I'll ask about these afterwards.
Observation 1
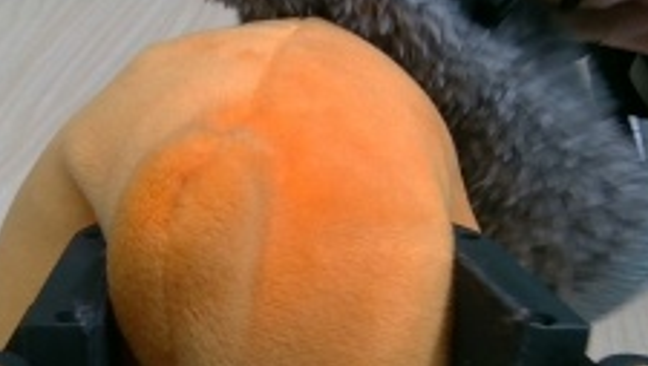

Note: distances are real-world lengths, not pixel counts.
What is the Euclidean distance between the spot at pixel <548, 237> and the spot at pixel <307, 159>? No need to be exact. approximately 9 cm
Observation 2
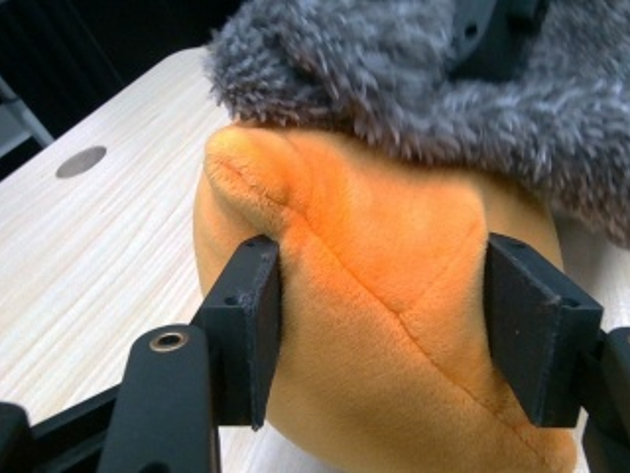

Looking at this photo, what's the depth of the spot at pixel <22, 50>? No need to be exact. approximately 178 cm
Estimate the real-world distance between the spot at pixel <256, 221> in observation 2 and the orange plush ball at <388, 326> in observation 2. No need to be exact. approximately 3 cm
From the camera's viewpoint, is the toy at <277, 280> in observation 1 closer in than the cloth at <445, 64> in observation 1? yes
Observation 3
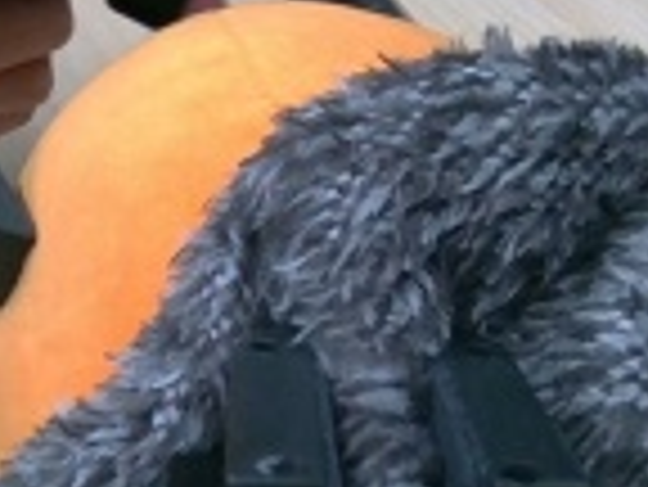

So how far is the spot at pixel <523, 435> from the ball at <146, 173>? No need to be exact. approximately 7 cm
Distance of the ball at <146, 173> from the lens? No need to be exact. approximately 12 cm
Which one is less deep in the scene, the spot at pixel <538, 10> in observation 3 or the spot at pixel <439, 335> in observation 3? the spot at pixel <439, 335> in observation 3
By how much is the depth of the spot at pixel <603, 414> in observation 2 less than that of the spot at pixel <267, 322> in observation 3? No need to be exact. 3 cm
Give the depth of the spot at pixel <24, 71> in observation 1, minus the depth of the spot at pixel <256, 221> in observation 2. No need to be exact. 23 cm
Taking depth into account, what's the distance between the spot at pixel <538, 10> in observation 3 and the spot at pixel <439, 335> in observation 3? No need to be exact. approximately 30 cm
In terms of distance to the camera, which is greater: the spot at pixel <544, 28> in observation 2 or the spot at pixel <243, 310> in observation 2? the spot at pixel <544, 28> in observation 2
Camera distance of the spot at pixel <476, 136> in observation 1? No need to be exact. approximately 14 cm
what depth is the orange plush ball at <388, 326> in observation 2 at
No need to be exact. approximately 8 cm
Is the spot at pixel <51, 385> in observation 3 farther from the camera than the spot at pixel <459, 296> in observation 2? yes
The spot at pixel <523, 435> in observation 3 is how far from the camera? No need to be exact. approximately 7 cm
